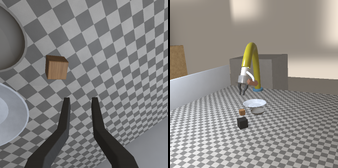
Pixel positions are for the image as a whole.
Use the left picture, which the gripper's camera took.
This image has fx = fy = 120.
What's the depth of the block seen at (56, 67) in this frame? (Unit: mm)
Answer: Estimated at 182 millimeters.
So how far away from us is the spot at pixel (14, 64) in this picture? (Unit: mm)
Answer: The depth is 166 millimeters.
In this picture, how far from the camera is the spot at pixel (155, 119)? (Unit: mm)
Answer: The spot at pixel (155, 119) sits about 504 millimeters away.
